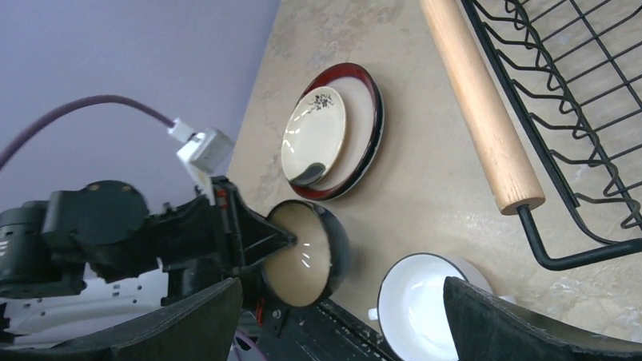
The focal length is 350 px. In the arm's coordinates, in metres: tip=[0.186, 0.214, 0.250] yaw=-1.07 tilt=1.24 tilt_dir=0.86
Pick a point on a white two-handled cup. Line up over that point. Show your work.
White two-handled cup: pixel (424, 307)
Spot straight below the gripper: (532, 299)
Offset right in the image ≈ -0.094 m
Offset up in the image ≈ -0.003 m
Image right, in the arm's axes = (cos(yaw), sin(yaw)) = (cos(-1.07), sin(-1.07)) = (0.480, -0.877)
Image up, in the arm's axes = (-sin(yaw), cos(yaw)) = (0.877, 0.480)
Move = offset right · image right + offset up · image up = -0.094 · (0.480, -0.877) + (-0.003) · (0.877, 0.480) = (-0.048, 0.081) m
Goal = tip + move = (0.186, 0.214) + (-0.048, 0.081) = (0.138, 0.295) m
Distance to move = √((-0.048)² + 0.081²) = 0.094 m
Lined up before moving (within 0.02 m)? 0.094 ≥ 0.02, so no
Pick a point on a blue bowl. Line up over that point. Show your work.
Blue bowl: pixel (308, 255)
Spot straight below the gripper: (532, 299)
Offset right in the image ≈ -0.225 m
Offset up in the image ≈ 0.060 m
Image right, in the arm's axes = (cos(yaw), sin(yaw)) = (cos(-1.07), sin(-1.07)) = (0.480, -0.877)
Image up, in the arm's axes = (-sin(yaw), cos(yaw)) = (0.877, 0.480)
Move = offset right · image right + offset up · image up = -0.225 · (0.480, -0.877) + 0.060 · (0.877, 0.480) = (-0.055, 0.226) m
Goal = tip + move = (0.186, 0.214) + (-0.055, 0.226) = (0.131, 0.440) m
Distance to move = √((-0.055)² + 0.226²) = 0.233 m
Lined up before moving (within 0.02 m)? 0.233 ≥ 0.02, so no
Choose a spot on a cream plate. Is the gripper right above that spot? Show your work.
Cream plate: pixel (314, 132)
Spot straight below the gripper: (532, 299)
Offset right in the image ≈ -0.253 m
Offset up in the image ≈ 0.256 m
Image right, in the arm's axes = (cos(yaw), sin(yaw)) = (cos(-1.07), sin(-1.07)) = (0.480, -0.877)
Image up, in the arm's axes = (-sin(yaw), cos(yaw)) = (0.877, 0.480)
Move = offset right · image right + offset up · image up = -0.253 · (0.480, -0.877) + 0.256 · (0.877, 0.480) = (0.103, 0.345) m
Goal = tip + move = (0.186, 0.214) + (0.103, 0.345) = (0.289, 0.559) m
Distance to move = √(0.103² + 0.345²) = 0.360 m
Lined up (within 0.02 m)? 0.360 ≥ 0.02, so no
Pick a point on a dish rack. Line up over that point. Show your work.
Dish rack: pixel (592, 96)
Spot straight below the gripper: (532, 299)
Offset right in the image ≈ 0.084 m
Offset up in the image ≈ 0.167 m
Image right, in the arm's axes = (cos(yaw), sin(yaw)) = (cos(-1.07), sin(-1.07)) = (0.480, -0.877)
Image up, in the arm's axes = (-sin(yaw), cos(yaw)) = (0.877, 0.480)
Move = offset right · image right + offset up · image up = 0.084 · (0.480, -0.877) + 0.167 · (0.877, 0.480) = (0.187, 0.006) m
Goal = tip + move = (0.186, 0.214) + (0.187, 0.006) = (0.373, 0.220) m
Distance to move = √(0.187² + 0.006²) = 0.187 m
Lined up before moving (within 0.02 m)? 0.187 ≥ 0.02, so no
